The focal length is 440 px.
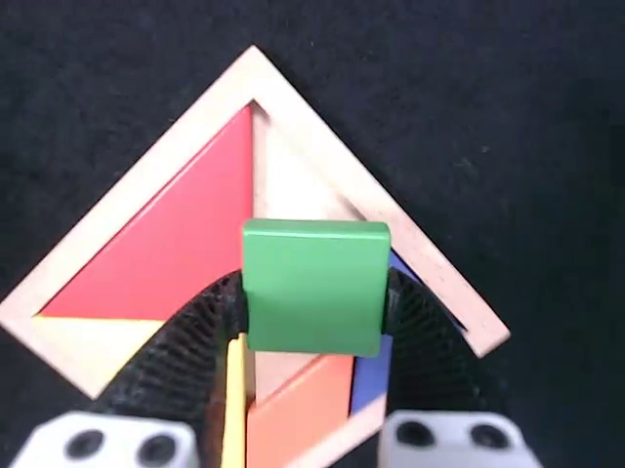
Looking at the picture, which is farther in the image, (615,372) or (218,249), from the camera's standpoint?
(615,372)

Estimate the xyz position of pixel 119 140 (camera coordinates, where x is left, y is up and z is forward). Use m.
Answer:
(0.057, 0.027, 0.136)

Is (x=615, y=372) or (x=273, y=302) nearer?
(x=273, y=302)

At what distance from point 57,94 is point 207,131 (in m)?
0.045

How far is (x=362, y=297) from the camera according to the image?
4.78 inches

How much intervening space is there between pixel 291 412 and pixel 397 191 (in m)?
0.088

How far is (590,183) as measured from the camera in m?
0.143

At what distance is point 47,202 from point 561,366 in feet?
0.606

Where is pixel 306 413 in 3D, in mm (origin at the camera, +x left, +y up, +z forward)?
(0, -67, 160)

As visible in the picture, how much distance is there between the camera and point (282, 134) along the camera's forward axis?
0.136m

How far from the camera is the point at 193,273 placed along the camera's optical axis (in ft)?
0.472

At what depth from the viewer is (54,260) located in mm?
140

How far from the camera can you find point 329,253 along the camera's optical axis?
118 mm

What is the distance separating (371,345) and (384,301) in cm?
1.3

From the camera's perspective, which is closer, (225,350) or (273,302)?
(225,350)

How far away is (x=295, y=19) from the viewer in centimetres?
12.8

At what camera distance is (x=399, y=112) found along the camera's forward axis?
0.446ft

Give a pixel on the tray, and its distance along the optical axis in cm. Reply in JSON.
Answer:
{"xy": [322, 147], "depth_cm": 13.5}
